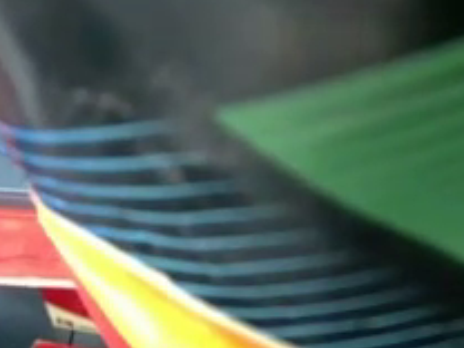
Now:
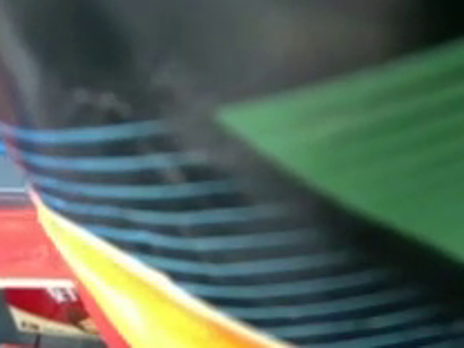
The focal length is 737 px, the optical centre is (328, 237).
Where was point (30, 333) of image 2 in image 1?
[64, 330]
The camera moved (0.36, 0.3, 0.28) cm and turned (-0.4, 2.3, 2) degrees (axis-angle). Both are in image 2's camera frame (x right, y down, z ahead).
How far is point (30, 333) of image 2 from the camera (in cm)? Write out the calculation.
Match in image 1: (64, 330)
Lens distortion: small
With the camera's turn undone = (64, 330) rotated by (0.4, -2.3, -2) degrees = (34, 336)
Shift in x = 34 - 30 = 4 px, too small to triangulate
Estimated depth ~ 66.3 cm
